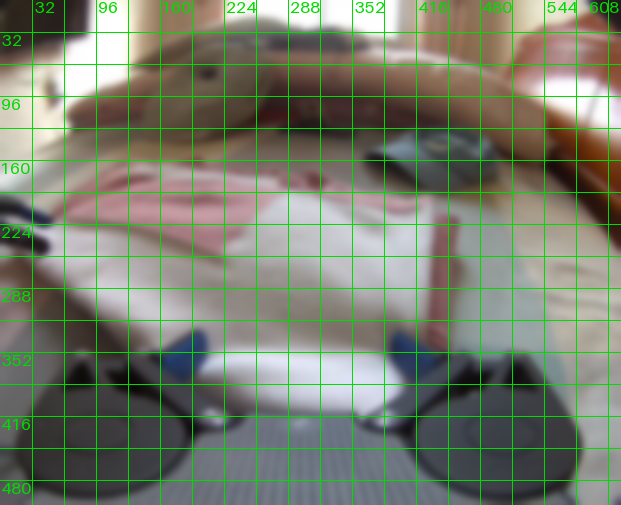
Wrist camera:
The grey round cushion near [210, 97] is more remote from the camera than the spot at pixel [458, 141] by 10cm.
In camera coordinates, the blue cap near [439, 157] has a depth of 37cm.
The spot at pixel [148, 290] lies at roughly 17cm from the camera.
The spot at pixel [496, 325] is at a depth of 19cm.
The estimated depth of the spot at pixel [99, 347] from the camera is 16cm.
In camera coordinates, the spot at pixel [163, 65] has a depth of 74cm.
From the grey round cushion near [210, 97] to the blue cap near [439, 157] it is 45cm.
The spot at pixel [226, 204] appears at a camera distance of 25cm.
